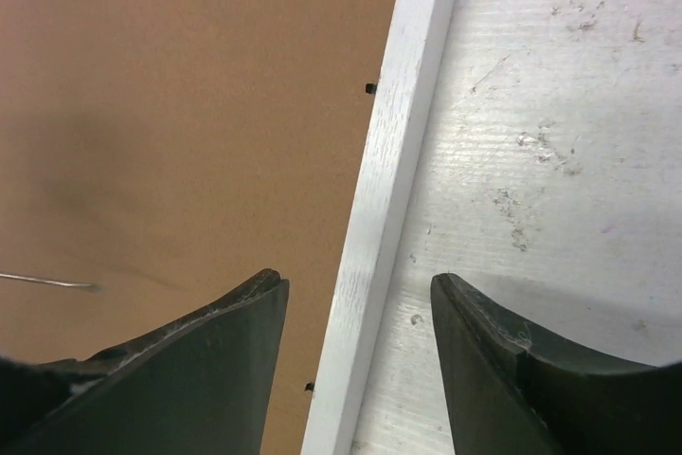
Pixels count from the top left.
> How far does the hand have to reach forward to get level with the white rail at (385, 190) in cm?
6 cm
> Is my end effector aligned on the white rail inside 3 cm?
yes
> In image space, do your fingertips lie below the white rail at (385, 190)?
yes
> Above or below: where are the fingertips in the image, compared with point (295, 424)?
above
